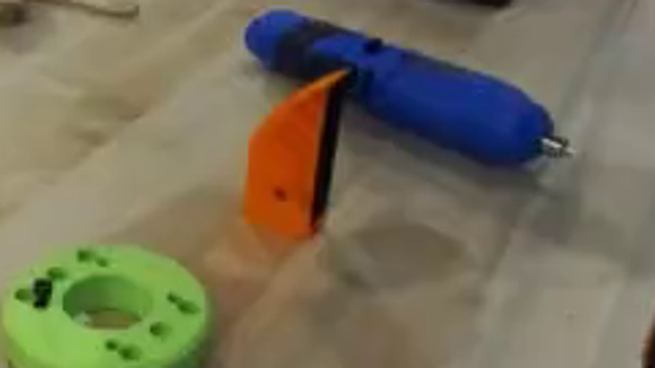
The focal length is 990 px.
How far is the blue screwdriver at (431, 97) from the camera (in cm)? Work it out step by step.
Actual size ~ 21.5 cm
Opposite edges: (249, 24), (571, 153)
Size in the image = sqrt((571 - 249)**2 + (153 - 24)**2) = 347 px
Distance = focal length * actual size / size in the image = 990 * 21.5 / 347 = 61.3 cm
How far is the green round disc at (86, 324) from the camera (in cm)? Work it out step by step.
Actual size ~ 8.7 cm
Opposite edges: (1, 324), (211, 324)
Size in the image = 211 - 1 = 210 px
Distance = focal length * actual size / size in the image = 990 * 8.7 / 210 = 41.0 cm
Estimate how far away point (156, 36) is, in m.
0.70
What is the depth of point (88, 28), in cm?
70.1
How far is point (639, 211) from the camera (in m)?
0.55
